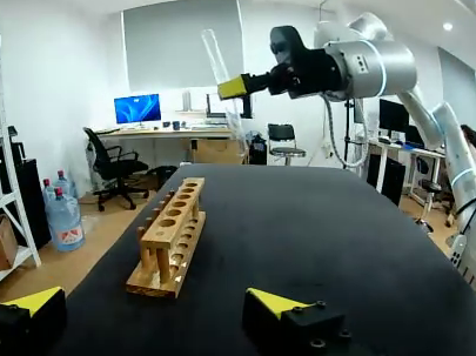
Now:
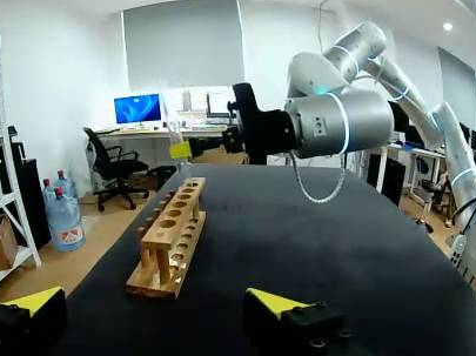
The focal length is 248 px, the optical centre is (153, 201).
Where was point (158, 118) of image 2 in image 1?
[157, 118]
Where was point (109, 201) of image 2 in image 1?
[109, 201]
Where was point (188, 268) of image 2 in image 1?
[188, 267]
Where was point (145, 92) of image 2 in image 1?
[145, 92]
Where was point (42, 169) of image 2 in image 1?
[42, 169]
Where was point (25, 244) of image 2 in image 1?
[25, 244]
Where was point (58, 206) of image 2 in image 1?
[58, 206]
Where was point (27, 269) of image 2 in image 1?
[27, 269]
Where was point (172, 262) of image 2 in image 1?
[172, 262]
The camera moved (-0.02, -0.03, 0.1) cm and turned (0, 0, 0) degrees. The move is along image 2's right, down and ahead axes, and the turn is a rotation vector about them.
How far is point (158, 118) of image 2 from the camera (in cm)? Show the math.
Match in image 1: (157, 118)
Lens distortion: small
Corrected for the turn = (157, 118) rotated by (0, 0, 0) degrees = (157, 118)
Shift in x = 157 - 158 = -1 px, too small to triangulate
Depth ≈ 293.8 cm
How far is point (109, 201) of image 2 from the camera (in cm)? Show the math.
Match in image 1: (109, 201)
Lens distortion: small
Corrected for the turn = (109, 201) rotated by (0, 0, 0) degrees = (109, 201)
Shift in x = 109 - 109 = 0 px, too small to triangulate
Depth ≈ 276.0 cm
